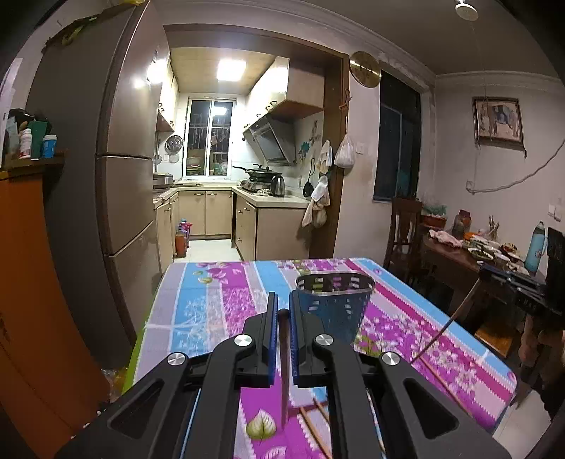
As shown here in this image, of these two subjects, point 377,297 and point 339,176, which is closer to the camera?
point 377,297

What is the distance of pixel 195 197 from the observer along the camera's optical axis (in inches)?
112.12

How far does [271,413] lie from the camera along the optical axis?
9.62 inches

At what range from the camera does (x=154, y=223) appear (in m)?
1.10

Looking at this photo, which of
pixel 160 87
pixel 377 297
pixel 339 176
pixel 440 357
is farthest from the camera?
pixel 339 176

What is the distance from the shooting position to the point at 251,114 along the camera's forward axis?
2.56m

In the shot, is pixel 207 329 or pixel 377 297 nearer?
pixel 207 329

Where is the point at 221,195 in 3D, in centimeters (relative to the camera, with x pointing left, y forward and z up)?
(85.5, 295.7, 64.3)

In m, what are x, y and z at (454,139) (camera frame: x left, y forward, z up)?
(-1.887, 1.615, 1.101)

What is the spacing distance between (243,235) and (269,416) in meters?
2.11

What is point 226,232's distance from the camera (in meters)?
3.16

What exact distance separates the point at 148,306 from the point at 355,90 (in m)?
2.05

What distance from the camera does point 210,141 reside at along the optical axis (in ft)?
10.36

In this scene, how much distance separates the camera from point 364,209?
5.743ft

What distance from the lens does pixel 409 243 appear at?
6.407 feet

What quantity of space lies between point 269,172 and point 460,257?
189.4 centimetres

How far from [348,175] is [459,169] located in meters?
1.40

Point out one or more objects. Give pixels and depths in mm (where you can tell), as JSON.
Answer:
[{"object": "table", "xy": [197, 300], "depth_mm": 499}, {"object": "chopstick", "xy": [284, 370]}]
